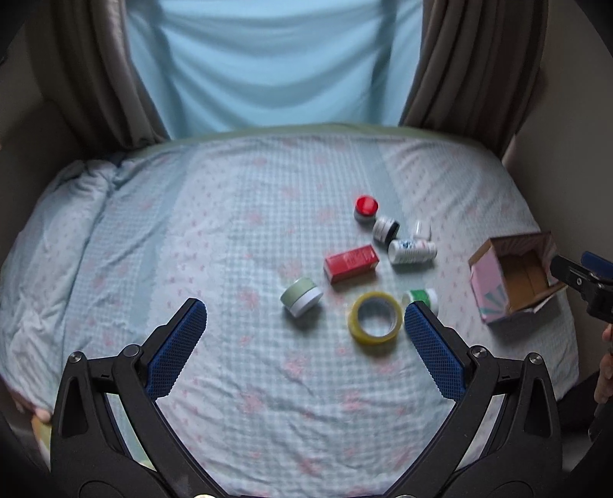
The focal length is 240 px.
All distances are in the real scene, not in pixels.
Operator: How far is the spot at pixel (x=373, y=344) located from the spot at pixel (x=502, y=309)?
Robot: 285mm.
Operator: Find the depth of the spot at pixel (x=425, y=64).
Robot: 615mm.
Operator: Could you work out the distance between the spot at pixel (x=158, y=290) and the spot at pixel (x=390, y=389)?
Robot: 516mm.
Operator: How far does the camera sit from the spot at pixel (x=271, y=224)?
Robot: 539mm.
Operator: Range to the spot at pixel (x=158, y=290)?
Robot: 439mm.
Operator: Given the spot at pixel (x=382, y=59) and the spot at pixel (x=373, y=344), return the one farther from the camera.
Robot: The spot at pixel (x=382, y=59).
